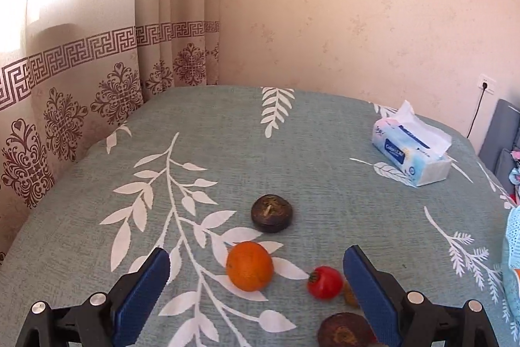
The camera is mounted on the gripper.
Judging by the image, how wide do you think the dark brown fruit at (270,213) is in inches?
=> 1.6 in
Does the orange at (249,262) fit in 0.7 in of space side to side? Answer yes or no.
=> no
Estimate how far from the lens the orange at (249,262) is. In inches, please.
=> 6.6 in
